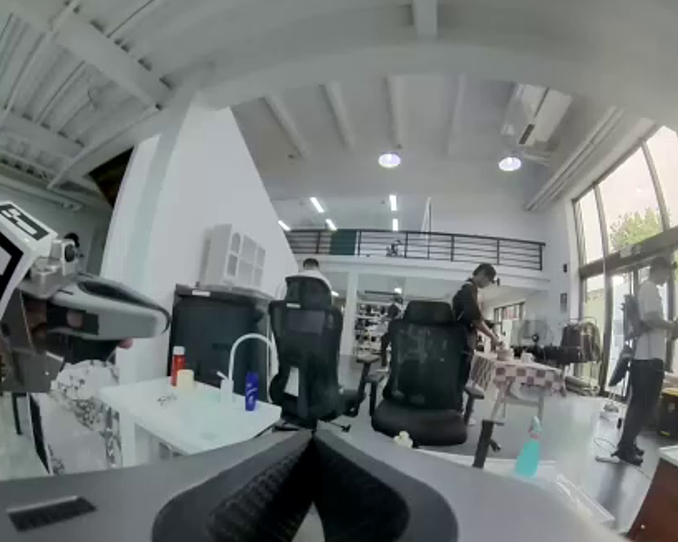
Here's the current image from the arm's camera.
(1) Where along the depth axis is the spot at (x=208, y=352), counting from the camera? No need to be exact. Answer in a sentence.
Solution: From the lens, the spot at (x=208, y=352) is about 131 centimeters away.
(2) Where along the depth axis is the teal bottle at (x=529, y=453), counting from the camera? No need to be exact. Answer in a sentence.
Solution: From the lens, the teal bottle at (x=529, y=453) is about 63 centimeters away.
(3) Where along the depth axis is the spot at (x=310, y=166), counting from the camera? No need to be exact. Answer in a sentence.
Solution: From the lens, the spot at (x=310, y=166) is about 740 centimeters away.
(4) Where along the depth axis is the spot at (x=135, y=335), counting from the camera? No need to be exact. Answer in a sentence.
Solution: From the lens, the spot at (x=135, y=335) is about 18 centimeters away.
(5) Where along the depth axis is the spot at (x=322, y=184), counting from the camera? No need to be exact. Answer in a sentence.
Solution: From the lens, the spot at (x=322, y=184) is about 727 centimeters away.
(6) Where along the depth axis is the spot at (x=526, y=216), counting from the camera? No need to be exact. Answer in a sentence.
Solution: From the lens, the spot at (x=526, y=216) is about 611 centimeters away.
